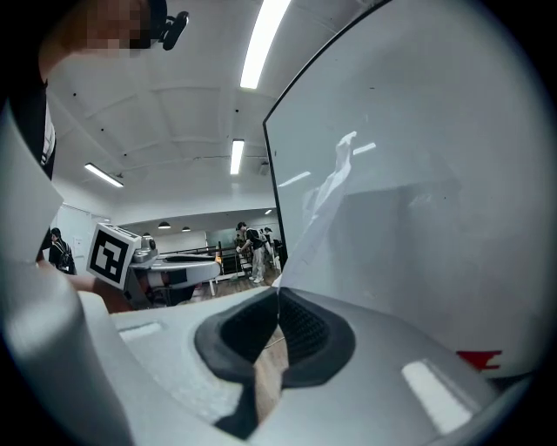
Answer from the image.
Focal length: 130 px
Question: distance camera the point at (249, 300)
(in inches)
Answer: 3.2 in

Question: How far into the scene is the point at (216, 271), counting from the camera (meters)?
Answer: 0.183 m

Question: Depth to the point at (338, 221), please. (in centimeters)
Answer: 29.1 cm

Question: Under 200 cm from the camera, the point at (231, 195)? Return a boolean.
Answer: false

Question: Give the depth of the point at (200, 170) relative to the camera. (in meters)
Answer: 4.037 m

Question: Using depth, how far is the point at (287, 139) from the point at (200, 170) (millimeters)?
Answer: 4817 mm

